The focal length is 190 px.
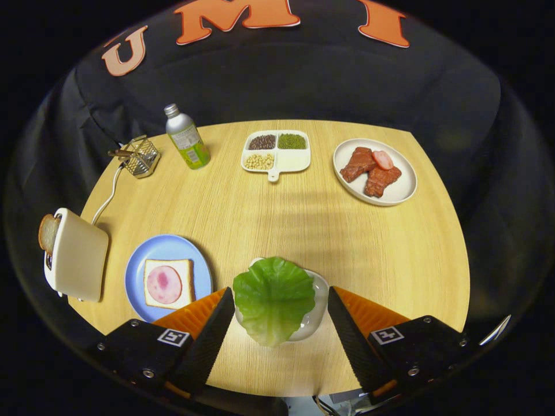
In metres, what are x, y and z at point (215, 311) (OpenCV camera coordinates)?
(-0.041, 0.077, 0.102)

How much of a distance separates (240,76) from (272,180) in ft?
1.35

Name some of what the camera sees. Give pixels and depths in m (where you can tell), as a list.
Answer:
- lettuce leaf (274, 299)
- ham-topped bread (168, 283): 0.264 m

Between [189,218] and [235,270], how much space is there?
0.16 m

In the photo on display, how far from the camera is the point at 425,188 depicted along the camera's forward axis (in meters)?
0.36

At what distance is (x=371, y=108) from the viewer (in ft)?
1.49

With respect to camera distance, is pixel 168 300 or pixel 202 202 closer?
pixel 168 300

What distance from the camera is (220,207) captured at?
0.37m

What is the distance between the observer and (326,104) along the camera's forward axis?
492mm

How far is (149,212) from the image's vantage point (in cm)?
38.4

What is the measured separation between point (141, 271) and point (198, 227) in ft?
0.55

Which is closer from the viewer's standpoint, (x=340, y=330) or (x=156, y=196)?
(x=340, y=330)

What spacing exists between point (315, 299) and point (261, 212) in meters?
0.20

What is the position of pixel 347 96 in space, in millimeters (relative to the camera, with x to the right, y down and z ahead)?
(204, -381, 440)

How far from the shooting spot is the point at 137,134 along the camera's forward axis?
2.516 feet

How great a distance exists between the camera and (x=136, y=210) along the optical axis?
1.293ft

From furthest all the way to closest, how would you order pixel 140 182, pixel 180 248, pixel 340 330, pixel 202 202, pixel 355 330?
pixel 140 182 > pixel 202 202 > pixel 180 248 > pixel 340 330 > pixel 355 330

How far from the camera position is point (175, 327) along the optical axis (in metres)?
0.07
